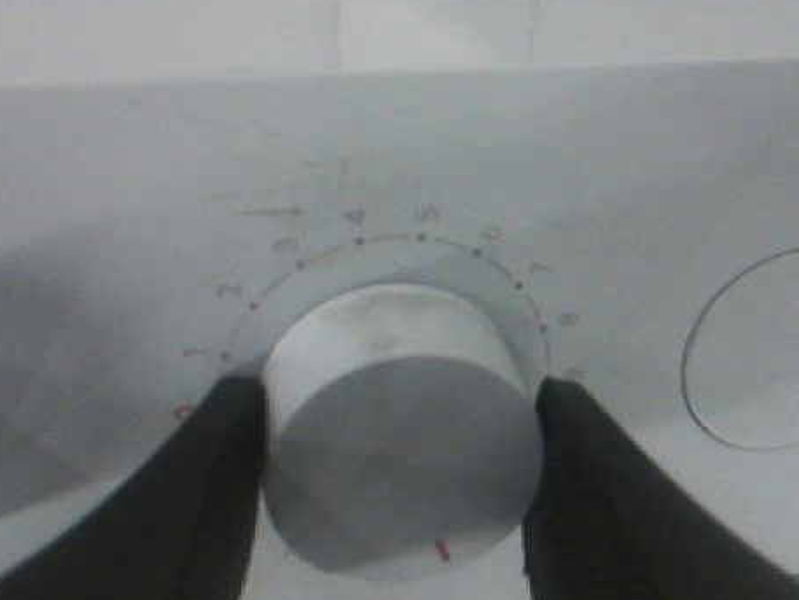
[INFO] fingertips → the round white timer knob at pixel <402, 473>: 0.013 meters
